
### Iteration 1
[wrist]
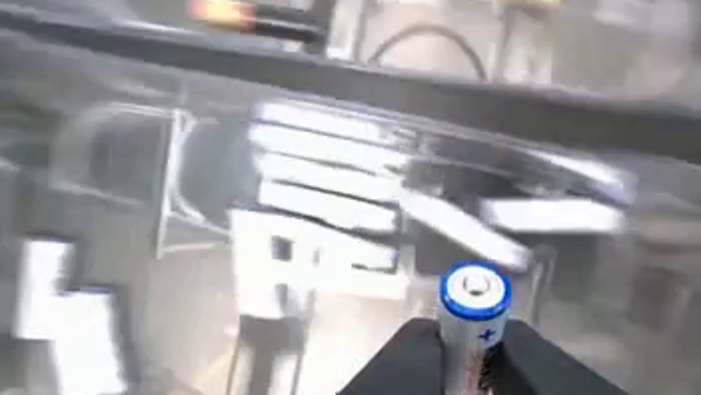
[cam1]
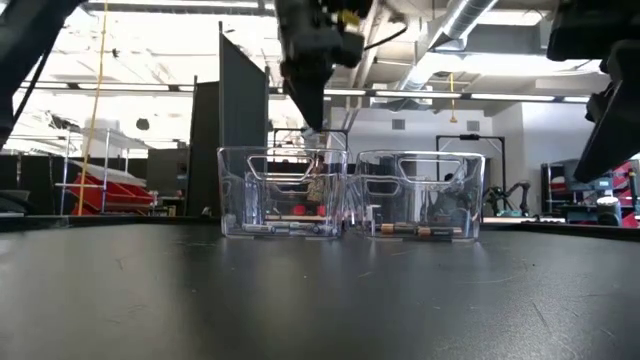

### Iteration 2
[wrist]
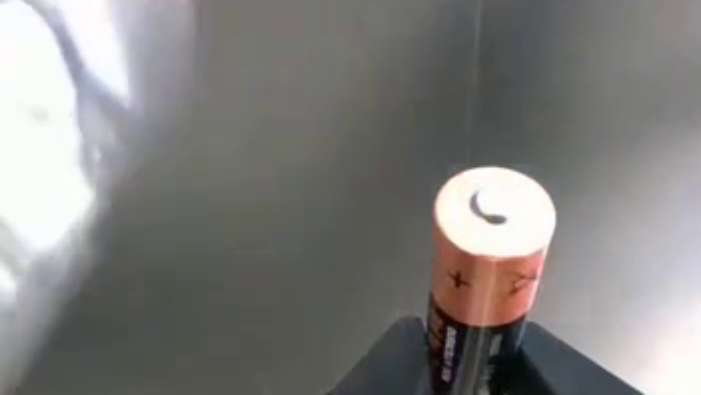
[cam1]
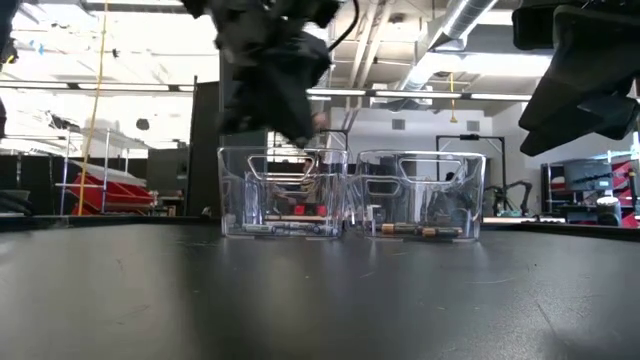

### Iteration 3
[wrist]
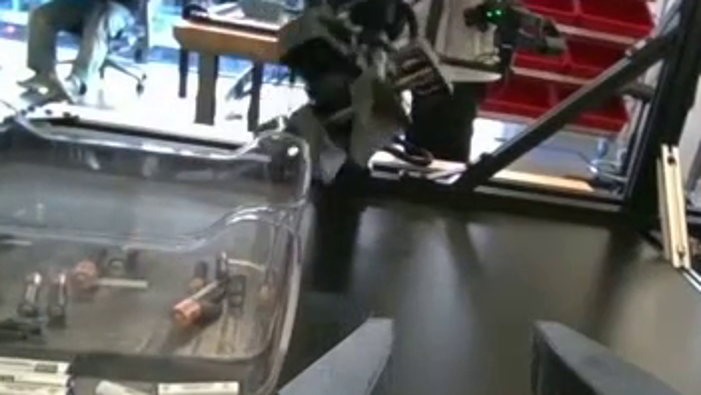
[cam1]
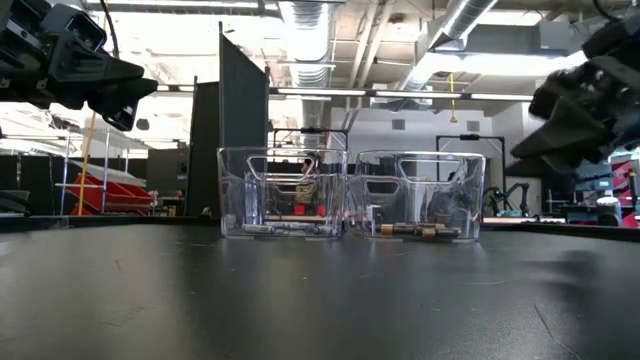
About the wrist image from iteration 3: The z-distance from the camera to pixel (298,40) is 52.3 cm.
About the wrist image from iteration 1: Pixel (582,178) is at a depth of 23.2 cm.
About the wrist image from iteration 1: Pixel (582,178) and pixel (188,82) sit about 15.4 cm from each other.
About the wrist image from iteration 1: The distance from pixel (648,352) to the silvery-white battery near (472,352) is 16.9 cm.
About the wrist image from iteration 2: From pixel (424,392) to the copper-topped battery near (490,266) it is 1.9 cm.
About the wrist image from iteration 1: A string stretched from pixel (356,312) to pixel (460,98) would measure 9.0 cm.
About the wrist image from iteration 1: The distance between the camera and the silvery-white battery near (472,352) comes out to 9.4 cm.
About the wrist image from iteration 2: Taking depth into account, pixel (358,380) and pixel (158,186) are 12.4 cm apart.
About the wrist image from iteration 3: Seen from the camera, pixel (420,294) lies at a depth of 43.3 cm.
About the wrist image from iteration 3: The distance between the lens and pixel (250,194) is 57.2 cm.
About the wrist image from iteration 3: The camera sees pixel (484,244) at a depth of 52.6 cm.
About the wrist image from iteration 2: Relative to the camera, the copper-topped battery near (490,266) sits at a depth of 7.2 cm.
